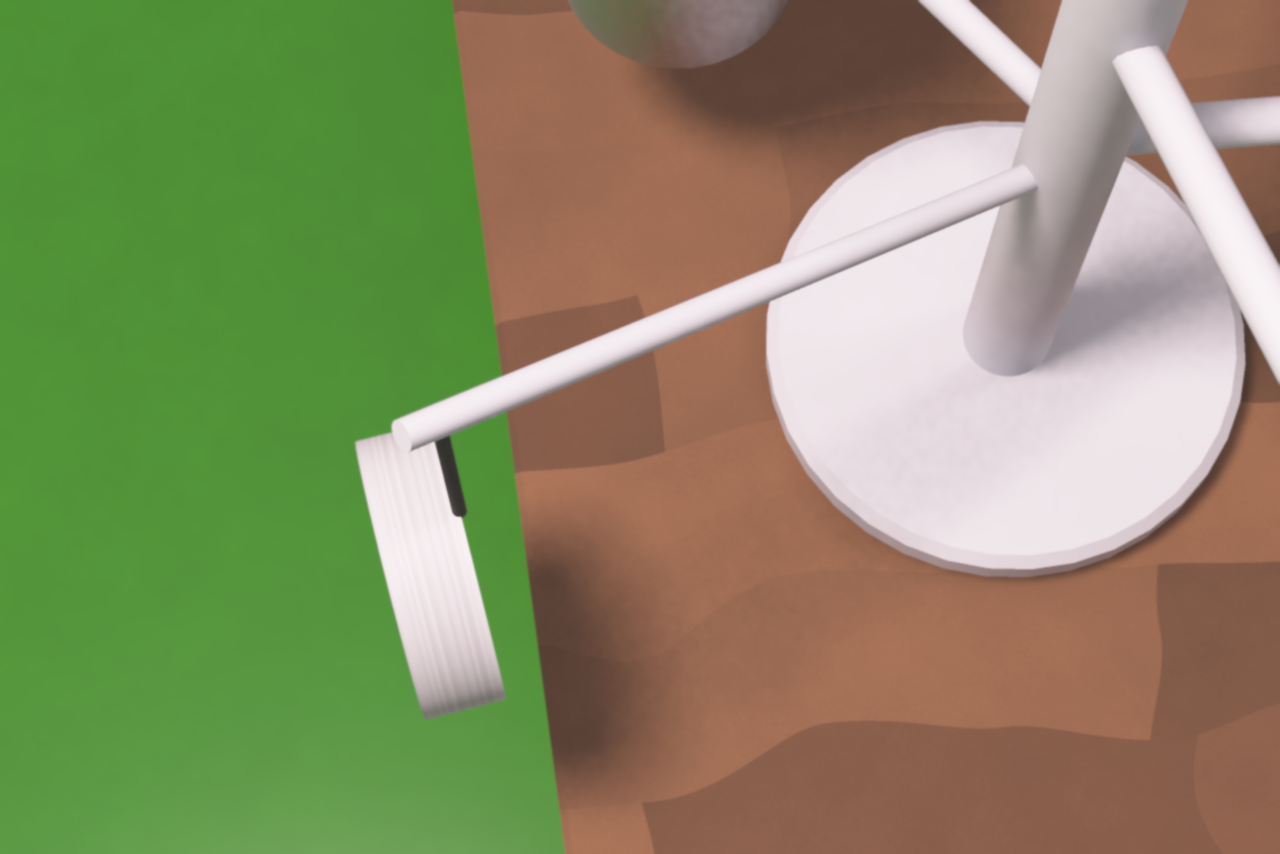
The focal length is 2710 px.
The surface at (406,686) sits 58 inches from the camera.
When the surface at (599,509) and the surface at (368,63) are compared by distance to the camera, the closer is the surface at (599,509).
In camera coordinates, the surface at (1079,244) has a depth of 25 inches.
